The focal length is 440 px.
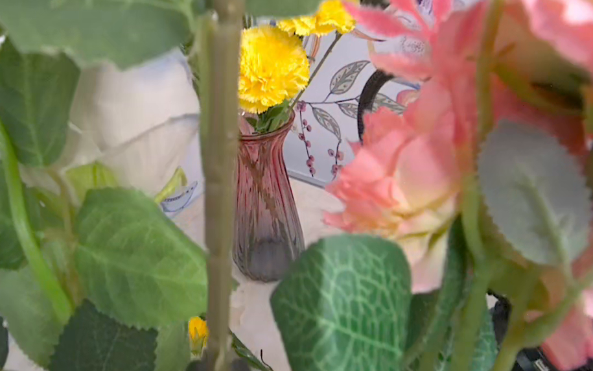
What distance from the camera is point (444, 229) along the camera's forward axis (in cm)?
11.8

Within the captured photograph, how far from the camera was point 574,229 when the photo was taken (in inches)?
4.13

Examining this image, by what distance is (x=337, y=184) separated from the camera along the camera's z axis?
12.3 centimetres

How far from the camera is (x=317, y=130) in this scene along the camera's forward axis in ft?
2.718

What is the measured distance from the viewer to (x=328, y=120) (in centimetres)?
80.7

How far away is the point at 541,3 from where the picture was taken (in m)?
0.086
